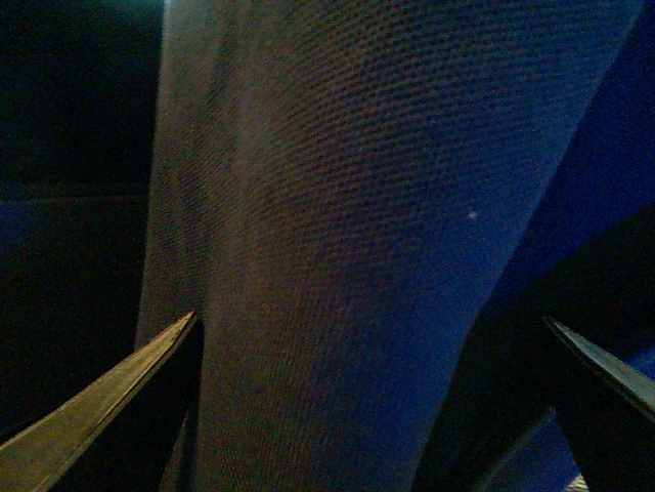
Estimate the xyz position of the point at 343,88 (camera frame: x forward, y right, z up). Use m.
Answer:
(0.064, 0.003, 0.026)

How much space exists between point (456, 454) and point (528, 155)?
0.071 metres

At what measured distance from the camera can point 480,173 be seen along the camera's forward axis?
65 millimetres

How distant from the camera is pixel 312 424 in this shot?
7.1 cm

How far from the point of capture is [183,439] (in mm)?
96

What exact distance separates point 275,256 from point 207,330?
0.106ft

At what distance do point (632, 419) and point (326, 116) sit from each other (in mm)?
75

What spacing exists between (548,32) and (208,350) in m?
0.088

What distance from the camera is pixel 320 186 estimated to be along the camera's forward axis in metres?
0.066

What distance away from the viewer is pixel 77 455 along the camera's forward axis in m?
0.059

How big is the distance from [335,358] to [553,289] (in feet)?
0.209

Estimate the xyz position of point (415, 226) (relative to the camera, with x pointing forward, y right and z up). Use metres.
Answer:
(0.064, 0.014, 0.004)

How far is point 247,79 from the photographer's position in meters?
0.077

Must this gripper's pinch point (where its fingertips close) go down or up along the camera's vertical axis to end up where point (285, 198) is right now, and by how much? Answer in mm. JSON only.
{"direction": "up", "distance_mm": 28}

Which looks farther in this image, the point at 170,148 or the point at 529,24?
the point at 170,148

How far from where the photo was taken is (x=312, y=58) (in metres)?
0.066

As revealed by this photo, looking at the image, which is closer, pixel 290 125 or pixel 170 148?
pixel 290 125

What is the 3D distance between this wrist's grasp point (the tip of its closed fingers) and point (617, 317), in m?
0.064

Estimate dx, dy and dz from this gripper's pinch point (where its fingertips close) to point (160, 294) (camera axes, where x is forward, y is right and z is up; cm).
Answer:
(1.1, -5.6, 0.7)

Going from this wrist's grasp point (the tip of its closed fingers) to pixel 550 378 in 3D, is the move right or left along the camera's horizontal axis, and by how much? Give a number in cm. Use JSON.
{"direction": "right", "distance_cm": 4.2}

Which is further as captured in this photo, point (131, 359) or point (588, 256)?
point (588, 256)

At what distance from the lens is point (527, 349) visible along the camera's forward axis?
0.099m

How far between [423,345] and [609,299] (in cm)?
6.5

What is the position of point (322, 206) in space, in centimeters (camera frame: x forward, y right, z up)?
(6.6, -0.1, 0.7)

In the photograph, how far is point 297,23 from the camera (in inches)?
2.64
